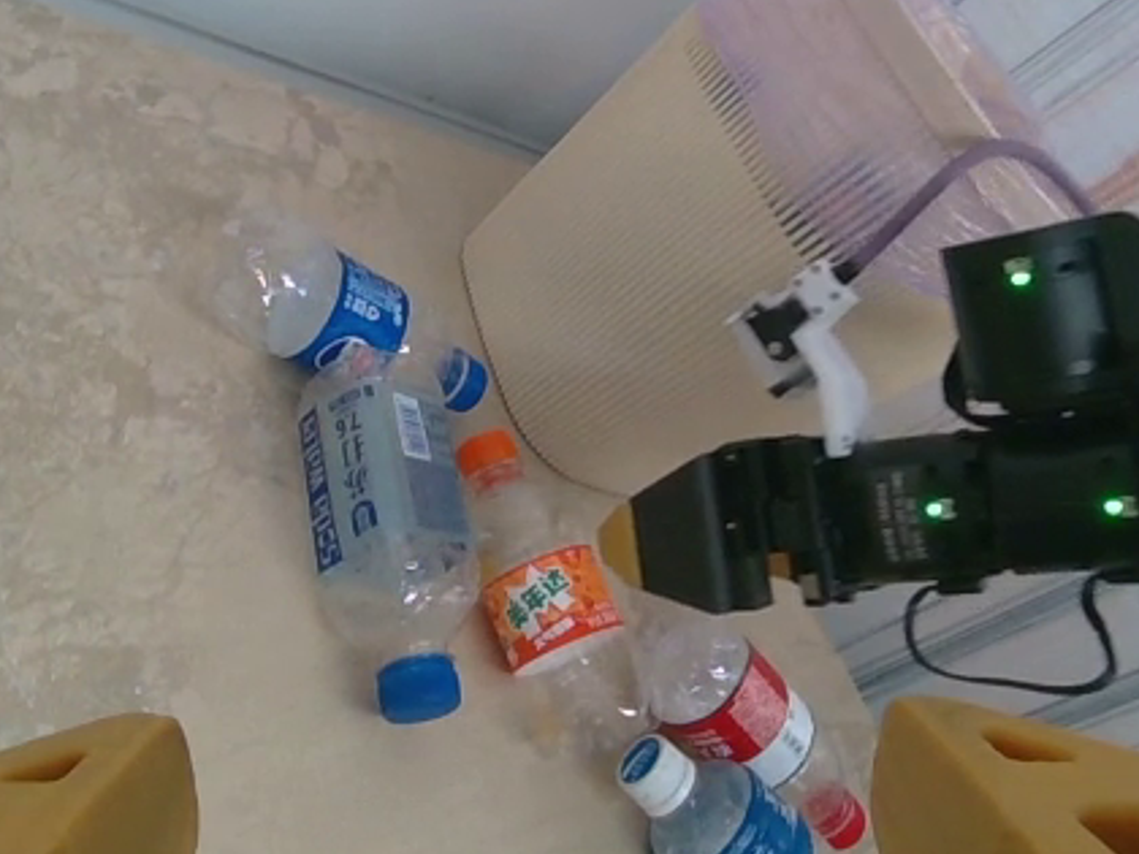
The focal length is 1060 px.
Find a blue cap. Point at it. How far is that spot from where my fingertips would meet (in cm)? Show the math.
Where the fingertips would meet: pixel (524, 750), depth ≈ 9.4 cm
Blue cap: pixel (413, 684), depth ≈ 41.1 cm
Forward = object depth − fingertip depth = 41.1 − 9.4 = 31.7 cm
Right of the fingertips ≈ -4.0 cm
Down from the fingertips ≈ 9.0 cm
Total distance = √(forward² + right² + down²) = √(31.7² + (-4.0)² + 9.0²) = 33.2 cm
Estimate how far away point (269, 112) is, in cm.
62.3
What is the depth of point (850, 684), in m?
0.754
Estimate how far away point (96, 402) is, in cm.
42.2
